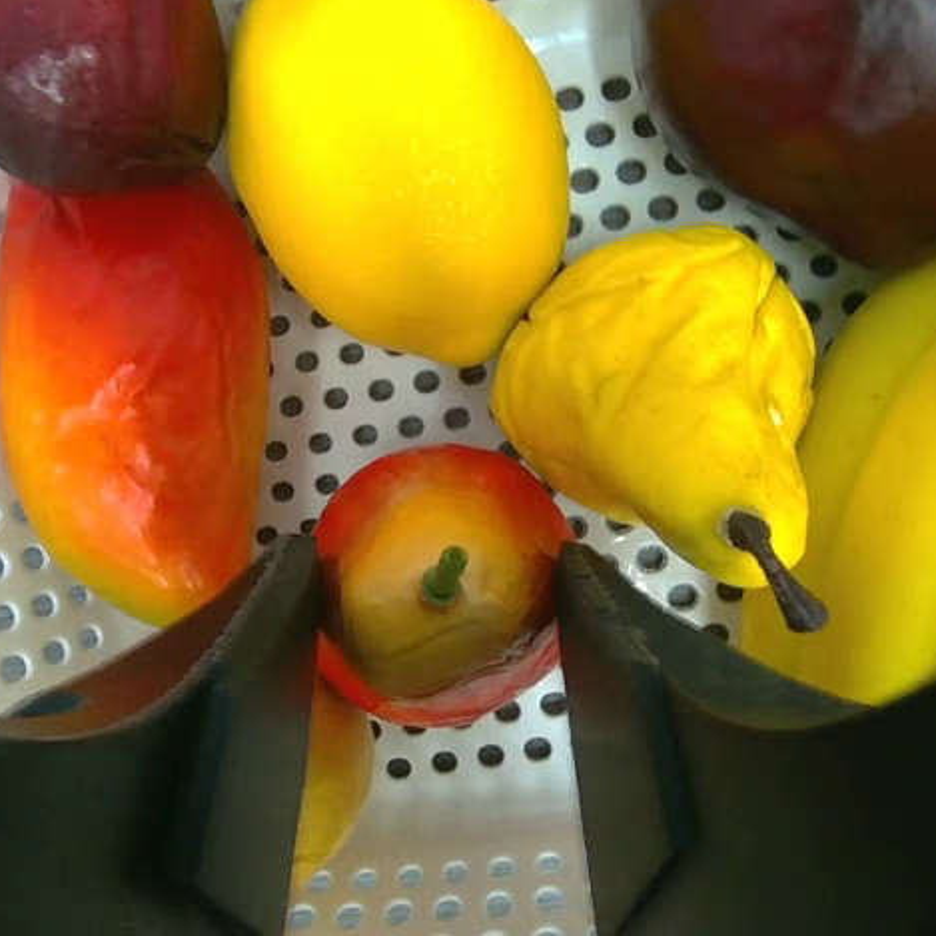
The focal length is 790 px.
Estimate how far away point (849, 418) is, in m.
0.146
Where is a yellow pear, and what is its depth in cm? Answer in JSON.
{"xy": [665, 388], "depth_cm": 12.9}
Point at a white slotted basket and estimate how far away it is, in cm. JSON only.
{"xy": [475, 827], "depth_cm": 19.2}
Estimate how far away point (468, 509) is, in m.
0.134
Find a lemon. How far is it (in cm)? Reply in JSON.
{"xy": [398, 158], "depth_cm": 13.9}
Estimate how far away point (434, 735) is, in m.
0.199
